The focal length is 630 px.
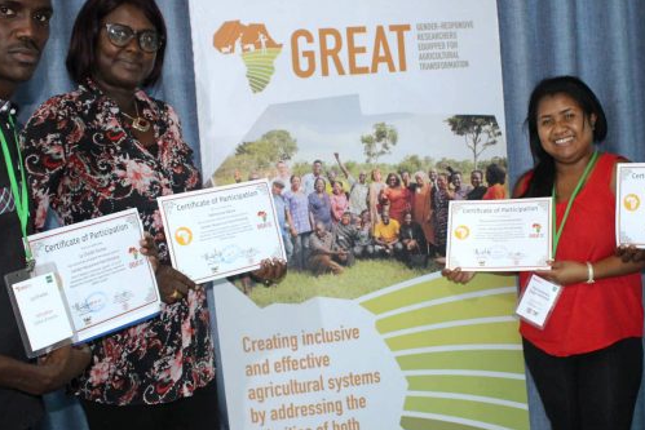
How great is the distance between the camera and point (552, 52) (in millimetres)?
3004

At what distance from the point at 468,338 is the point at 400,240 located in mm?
530

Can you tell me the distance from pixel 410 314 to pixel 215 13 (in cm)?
149

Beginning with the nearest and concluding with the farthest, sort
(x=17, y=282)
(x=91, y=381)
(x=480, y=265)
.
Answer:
(x=17, y=282) < (x=91, y=381) < (x=480, y=265)

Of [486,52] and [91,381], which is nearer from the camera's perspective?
[91,381]

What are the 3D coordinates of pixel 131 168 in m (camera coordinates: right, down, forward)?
(-0.62, -0.15, 2.06)

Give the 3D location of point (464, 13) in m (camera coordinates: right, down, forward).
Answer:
(0.62, -0.87, 2.69)

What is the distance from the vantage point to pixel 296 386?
2.61 m

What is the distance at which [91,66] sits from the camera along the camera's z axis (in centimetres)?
212

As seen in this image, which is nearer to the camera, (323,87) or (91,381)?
(91,381)

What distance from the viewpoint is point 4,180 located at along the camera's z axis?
1.72 metres

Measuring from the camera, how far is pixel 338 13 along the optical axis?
8.63 feet

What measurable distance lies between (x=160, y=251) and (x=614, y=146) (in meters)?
2.20

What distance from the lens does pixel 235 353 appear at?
103 inches

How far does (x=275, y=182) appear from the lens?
2638mm

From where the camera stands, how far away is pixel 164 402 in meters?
2.07

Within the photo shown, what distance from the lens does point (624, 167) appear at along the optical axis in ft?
7.10

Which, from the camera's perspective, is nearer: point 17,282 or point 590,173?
point 17,282

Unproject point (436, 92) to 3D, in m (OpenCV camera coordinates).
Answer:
(0.49, -0.53, 2.68)

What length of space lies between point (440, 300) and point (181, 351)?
1148 mm

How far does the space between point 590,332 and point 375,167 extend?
108cm

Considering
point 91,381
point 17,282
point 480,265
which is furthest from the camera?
point 480,265

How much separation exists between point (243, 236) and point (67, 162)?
60cm
